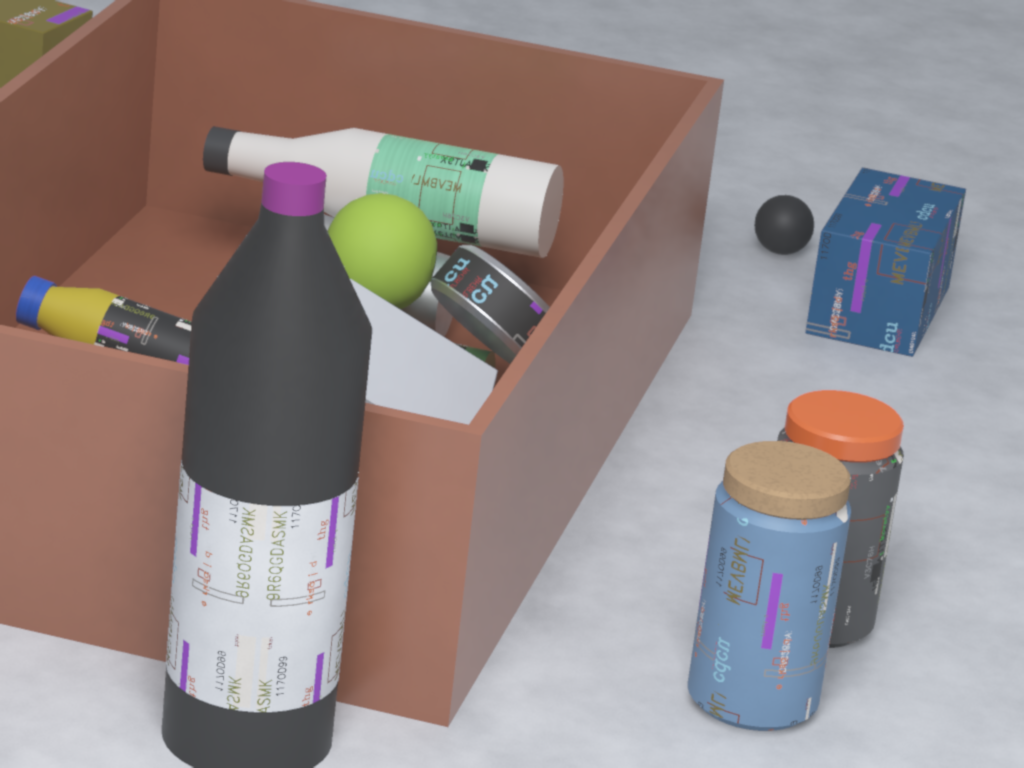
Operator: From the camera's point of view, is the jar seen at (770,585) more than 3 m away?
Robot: no
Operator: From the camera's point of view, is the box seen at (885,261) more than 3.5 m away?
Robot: no
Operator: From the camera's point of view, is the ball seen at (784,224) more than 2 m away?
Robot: yes
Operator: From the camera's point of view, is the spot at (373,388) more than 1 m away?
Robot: yes
